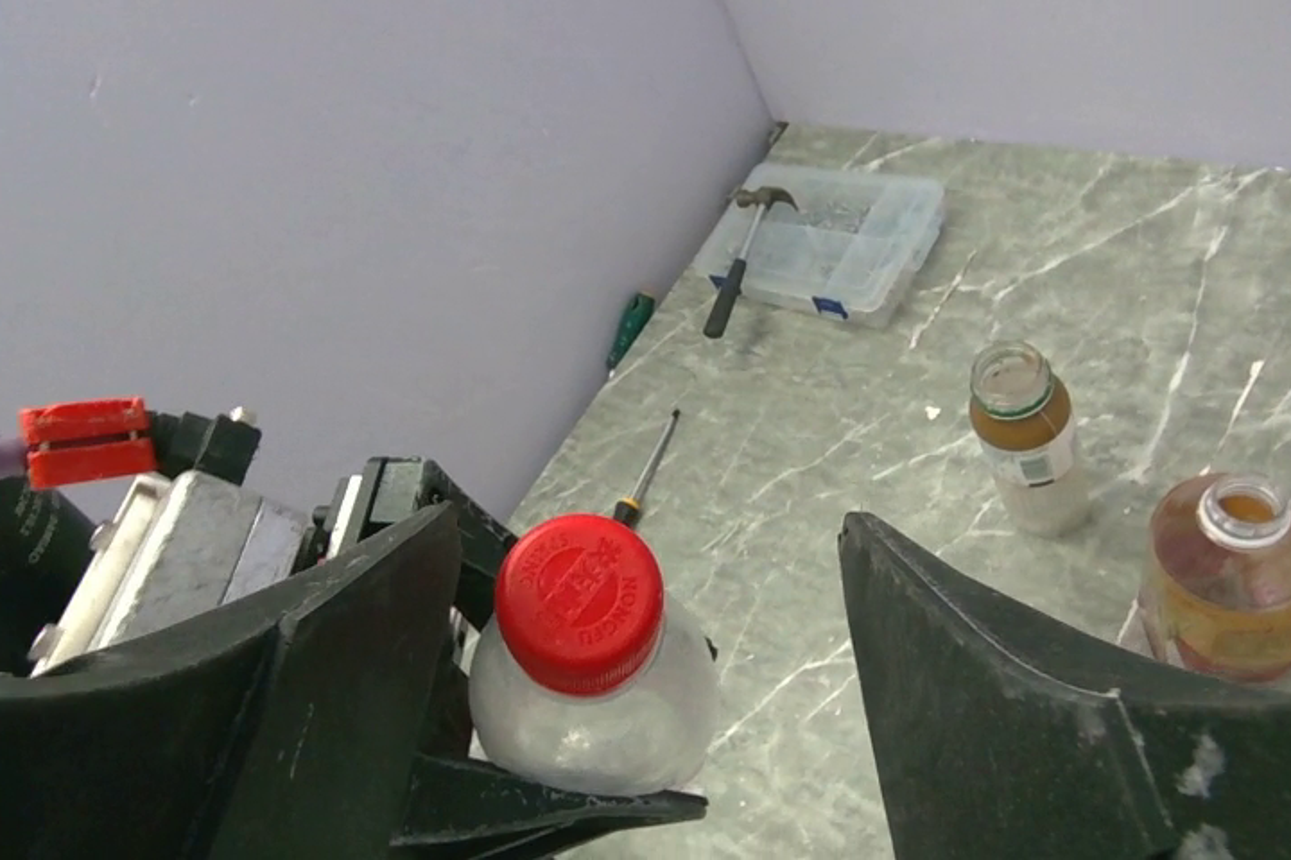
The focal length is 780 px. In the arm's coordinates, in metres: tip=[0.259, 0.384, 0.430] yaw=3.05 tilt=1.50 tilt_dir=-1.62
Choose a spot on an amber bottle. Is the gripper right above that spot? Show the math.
Amber bottle: pixel (1229, 583)
Going straight down, the gripper lands at: (1032, 824)
Offset right in the picture ≈ 0.120 m
Offset up in the picture ≈ 0.066 m
Picture right, in the arm's axes = (cos(yaw), sin(yaw)) = (cos(3.05), sin(3.05)) = (-0.996, 0.091)
Picture up, in the arm's axes = (-sin(yaw), cos(yaw)) = (-0.091, -0.996)
Move = offset right × picture right + offset up × picture up = 0.120 × (-0.996, 0.091) + 0.066 × (-0.091, -0.996) = (-0.126, -0.055) m
Target = tip + move = (0.259, 0.384) + (-0.126, -0.055) = (0.133, 0.329) m
Distance to move = √((-0.126)² + (-0.055)²) = 0.137 m
Lined up (within 0.02 m)? 0.137 ≥ 0.02, so no
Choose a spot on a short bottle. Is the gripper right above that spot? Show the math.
Short bottle: pixel (1021, 450)
Going straight down, the gripper lands at: (1032, 824)
Offset right in the picture ≈ 0.056 m
Offset up in the picture ≈ 0.164 m
Picture right, in the arm's axes = (cos(yaw), sin(yaw)) = (cos(3.05), sin(3.05)) = (-0.996, 0.091)
Picture up, in the arm's axes = (-sin(yaw), cos(yaw)) = (-0.091, -0.996)
Move = offset right × picture right + offset up × picture up = 0.056 × (-0.996, 0.091) + 0.164 × (-0.091, -0.996) = (-0.071, -0.158) m
Target = tip + move = (0.259, 0.384) + (-0.071, -0.158) = (0.188, 0.226) m
Distance to move = √((-0.071)² + (-0.158)²) = 0.173 m
Lined up (within 0.02 m)? 0.173 ≥ 0.02, so no
